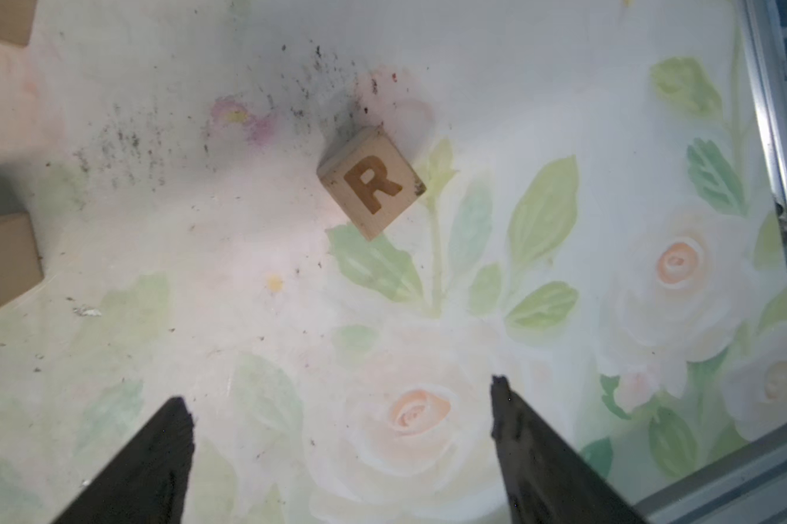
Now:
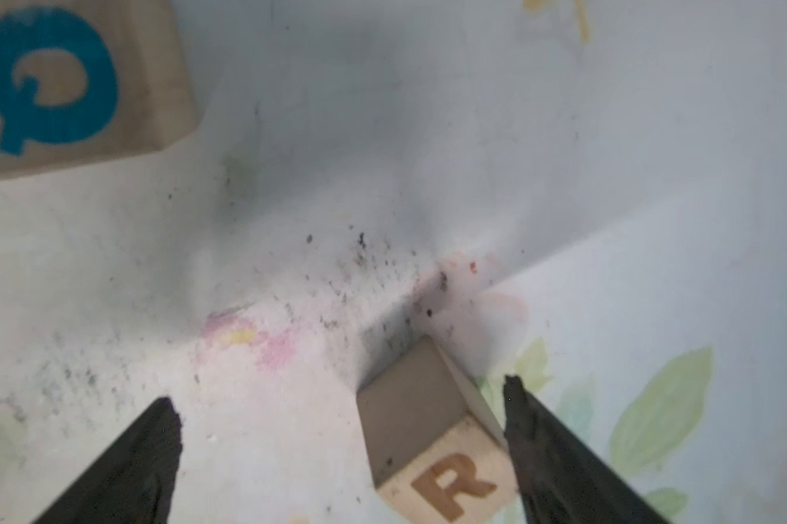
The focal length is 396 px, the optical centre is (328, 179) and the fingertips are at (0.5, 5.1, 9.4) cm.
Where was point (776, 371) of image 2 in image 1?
[629, 182]
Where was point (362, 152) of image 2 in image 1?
out of view
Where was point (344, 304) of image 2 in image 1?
[307, 98]
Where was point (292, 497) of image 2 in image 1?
[271, 257]
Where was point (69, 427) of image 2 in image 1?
[117, 179]
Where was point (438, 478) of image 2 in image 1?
[361, 175]
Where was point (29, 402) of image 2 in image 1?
[92, 157]
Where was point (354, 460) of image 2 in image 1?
[316, 227]
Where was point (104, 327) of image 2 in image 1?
[147, 102]
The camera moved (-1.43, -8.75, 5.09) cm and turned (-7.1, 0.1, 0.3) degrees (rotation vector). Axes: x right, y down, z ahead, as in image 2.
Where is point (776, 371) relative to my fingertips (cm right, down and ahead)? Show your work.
Same point in image 1: (629, 182)
Lens distortion: small
Corrected for the turn = (629, 182) rotated by (7.1, -0.1, -0.3) degrees = (630, 131)
Parallax in y = 131 - 371 = -240 px
Pixels from centre = 131 - 179 = -48 px
Depth = (focal length × move down - pixels from centre × move ahead) / parallax = (396 × (-8.75) - (-48) × 5.09) / (-240) = (-3465 - (-244.32)) / (-240) = -3220.68 / (-240) = 13.4 cm
Right of the camera ≈ 15.2 cm
Down from the camera ≈ 6.1 cm
From the fingertips = (right, down, depth) - fingertips = (15.2, 6.1, 13.4) - (0.5, 5.1, 9.4) = (14.7, 1.0, 4.0) cm
Between the fingers? no
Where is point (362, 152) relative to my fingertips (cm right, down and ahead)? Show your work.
Same point in image 1: out of view, so can't triangulate
Depth by eye ≈ 10.5 cm
Right of the camera = (x - centre x) × depth / focal length = (362 - 328) × 10.5 / 396 = 0.9 cm
Down from the camera = (y - centre y) × depth / focal length = (152 - 179) × 10.5 / 396 = -0.7 cm
From the fingertips = (right, down, depth) - fingertips = (0.9, -0.7, 10.5) - (0.5, 5.1, 9.4) = (0.4, -5.8, 1.1) cm
Between the fingers? no
